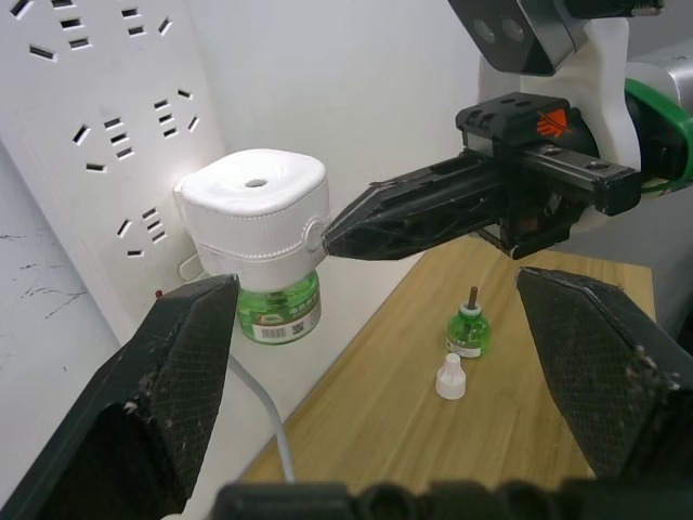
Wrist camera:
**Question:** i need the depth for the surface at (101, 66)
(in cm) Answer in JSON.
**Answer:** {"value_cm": 16.3}

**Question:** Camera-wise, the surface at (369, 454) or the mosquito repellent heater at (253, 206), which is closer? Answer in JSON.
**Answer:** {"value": "mosquito repellent heater at (253, 206)"}

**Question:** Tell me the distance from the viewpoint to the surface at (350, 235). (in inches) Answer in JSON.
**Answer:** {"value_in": 6.1}

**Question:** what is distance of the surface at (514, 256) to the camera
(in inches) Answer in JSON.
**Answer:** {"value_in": 6.9}

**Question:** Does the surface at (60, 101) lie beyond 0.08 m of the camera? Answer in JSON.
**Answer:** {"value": true}

